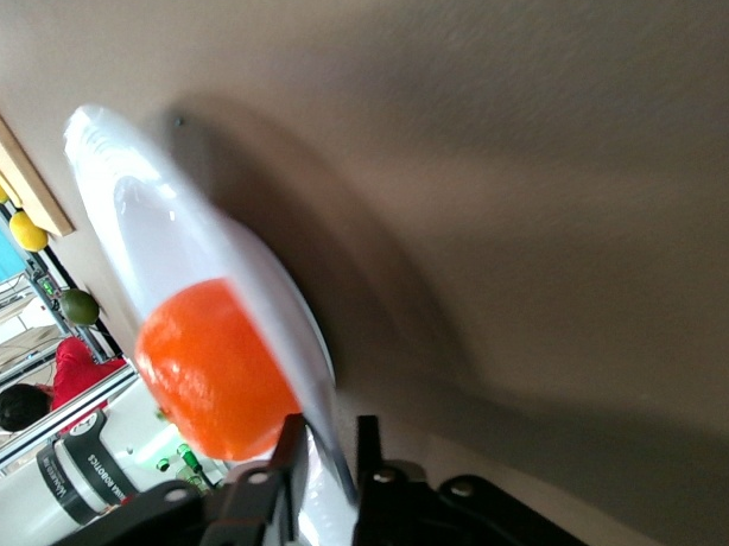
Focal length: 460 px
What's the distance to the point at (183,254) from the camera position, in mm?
228 mm
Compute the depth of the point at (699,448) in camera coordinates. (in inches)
3.7 in
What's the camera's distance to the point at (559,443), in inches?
4.9 in
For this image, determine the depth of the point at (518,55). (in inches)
3.1 in
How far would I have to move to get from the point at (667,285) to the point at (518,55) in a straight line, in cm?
4.8 cm
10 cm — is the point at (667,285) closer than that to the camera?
yes
